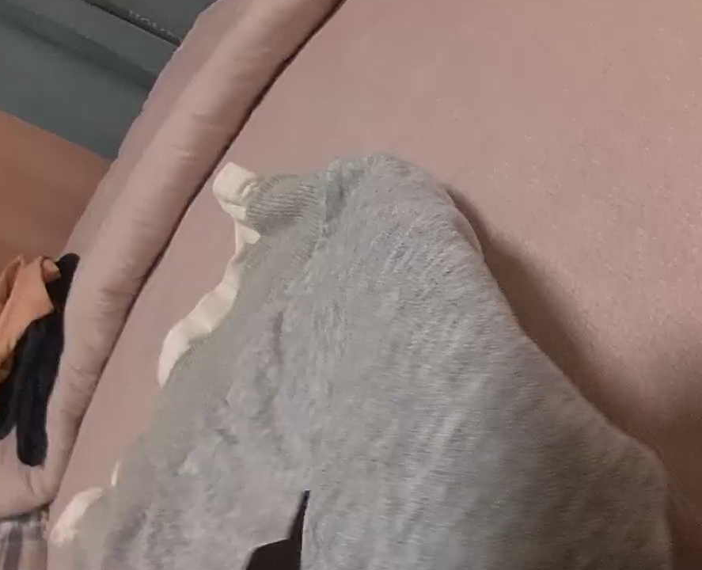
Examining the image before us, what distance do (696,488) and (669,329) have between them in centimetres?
3.5

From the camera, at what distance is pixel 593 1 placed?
15.8cm

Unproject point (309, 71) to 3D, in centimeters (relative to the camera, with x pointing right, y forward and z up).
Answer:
(-3.8, 40.0, 18.8)

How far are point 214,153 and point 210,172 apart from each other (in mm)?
28

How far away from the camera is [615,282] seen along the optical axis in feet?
0.347

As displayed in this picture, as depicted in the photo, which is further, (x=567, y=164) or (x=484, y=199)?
(x=484, y=199)

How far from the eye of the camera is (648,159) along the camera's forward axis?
11.2 centimetres

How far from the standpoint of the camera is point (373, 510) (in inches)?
2.69

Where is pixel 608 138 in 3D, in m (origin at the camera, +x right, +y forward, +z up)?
(0.073, 0.126, 0.046)

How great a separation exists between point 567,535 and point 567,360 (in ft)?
0.201

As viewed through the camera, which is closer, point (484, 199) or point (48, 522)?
point (484, 199)

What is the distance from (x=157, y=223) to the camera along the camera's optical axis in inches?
20.88

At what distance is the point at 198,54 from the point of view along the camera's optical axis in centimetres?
81.4

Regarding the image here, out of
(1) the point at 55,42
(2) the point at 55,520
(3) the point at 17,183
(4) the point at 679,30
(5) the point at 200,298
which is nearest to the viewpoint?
(4) the point at 679,30

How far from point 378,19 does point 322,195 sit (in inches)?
9.10

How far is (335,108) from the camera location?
310mm

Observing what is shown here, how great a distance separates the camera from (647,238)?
103mm

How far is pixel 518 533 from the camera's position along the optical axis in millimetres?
54

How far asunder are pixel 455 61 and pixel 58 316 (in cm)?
66.4

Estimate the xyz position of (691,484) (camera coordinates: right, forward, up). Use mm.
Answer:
(65, 72, -35)

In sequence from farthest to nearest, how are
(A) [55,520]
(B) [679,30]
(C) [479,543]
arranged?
(A) [55,520] > (B) [679,30] > (C) [479,543]

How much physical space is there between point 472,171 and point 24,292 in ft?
2.385

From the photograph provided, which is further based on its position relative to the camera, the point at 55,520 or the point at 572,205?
the point at 55,520
